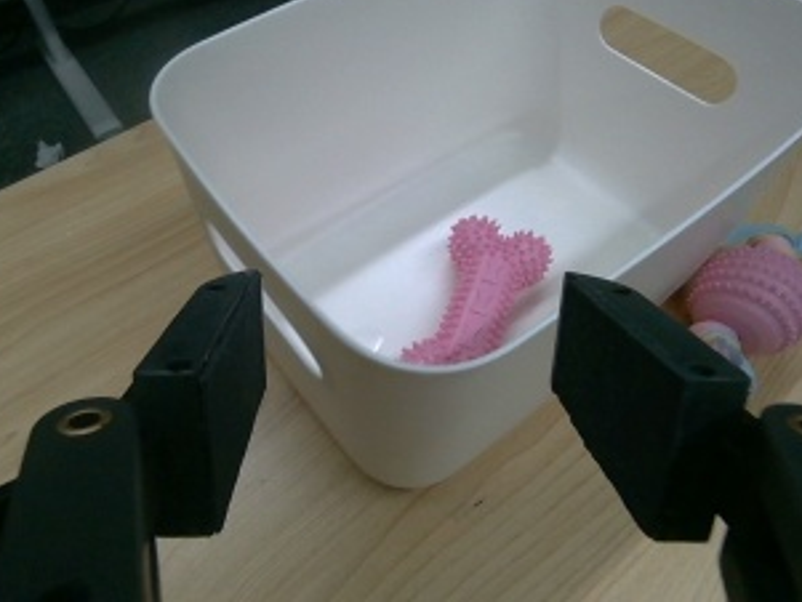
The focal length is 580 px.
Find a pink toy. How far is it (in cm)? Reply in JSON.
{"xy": [755, 291], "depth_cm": 27.9}
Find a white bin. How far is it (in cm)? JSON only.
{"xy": [422, 99], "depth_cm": 34.3}
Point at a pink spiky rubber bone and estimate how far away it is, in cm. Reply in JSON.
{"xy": [502, 262], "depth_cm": 31.0}
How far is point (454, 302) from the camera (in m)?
0.302
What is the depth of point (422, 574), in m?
0.259
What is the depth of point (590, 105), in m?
0.358
